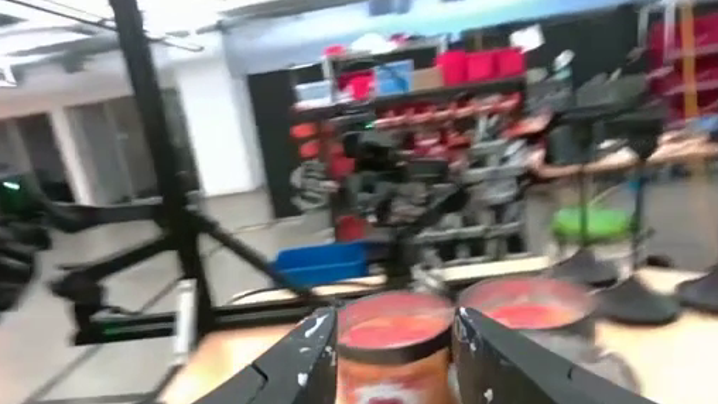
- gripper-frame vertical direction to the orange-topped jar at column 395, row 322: down
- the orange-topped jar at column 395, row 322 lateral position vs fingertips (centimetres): right: 1.7
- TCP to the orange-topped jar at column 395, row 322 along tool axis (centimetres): 14.9
